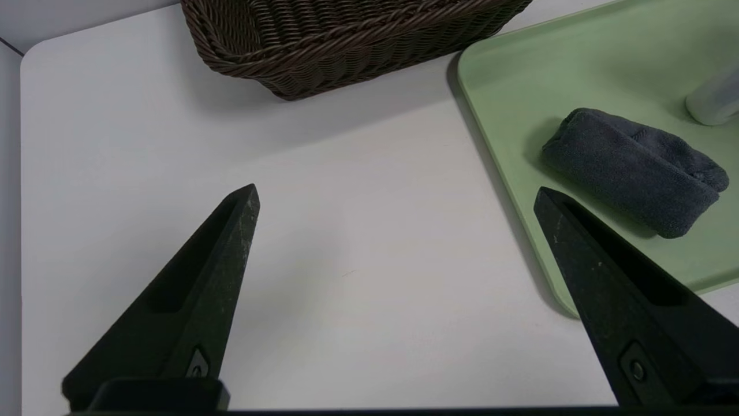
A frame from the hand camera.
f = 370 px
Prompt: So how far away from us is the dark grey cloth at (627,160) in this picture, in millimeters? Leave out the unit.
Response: 271

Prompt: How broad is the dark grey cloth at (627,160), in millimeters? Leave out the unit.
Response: 65

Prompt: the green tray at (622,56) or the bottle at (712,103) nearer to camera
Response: bottle

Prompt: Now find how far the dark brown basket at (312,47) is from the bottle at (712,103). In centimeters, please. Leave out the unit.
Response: 32.8

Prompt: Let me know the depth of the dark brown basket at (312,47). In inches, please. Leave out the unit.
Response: 10.3

